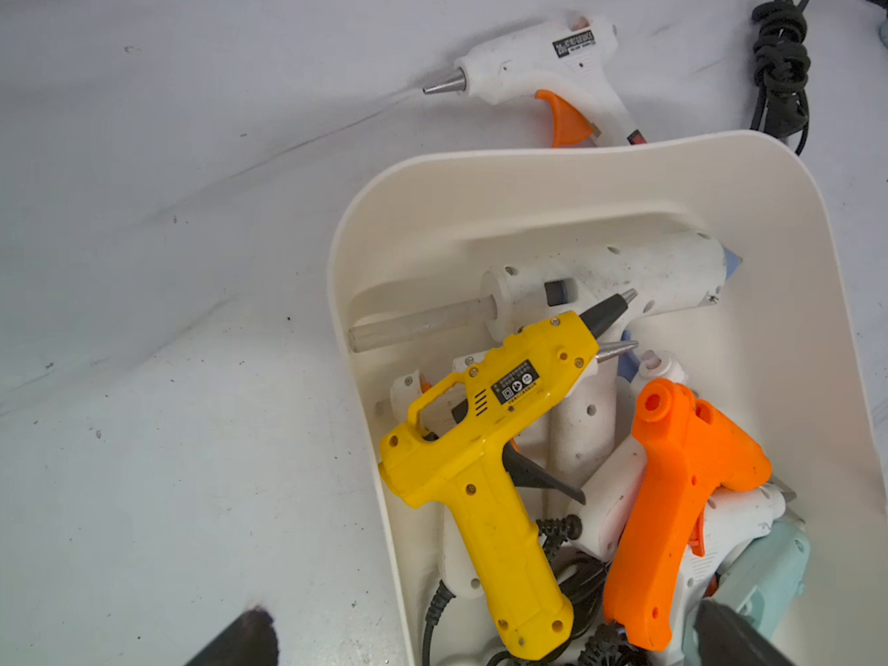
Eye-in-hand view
Based on this wrist cam shot, is the orange glue gun at 703,455 left of where the TCP is now?
1: No 2: Yes
-> 1: No
lateral delta fingertips to the yellow glue gun at 450,471
(in centimetres)
-> Left by 0.9 centimetres
What distance along the pointing axis separates the jaws from the yellow glue gun at 450,471?
1: 8.9 centimetres 2: 12.8 centimetres
-> 1: 8.9 centimetres
If the gripper moves 5 centimetres in the direction it points, is it still short of the orange glue gun at 703,455, or not?
1: Yes 2: No
-> 1: Yes
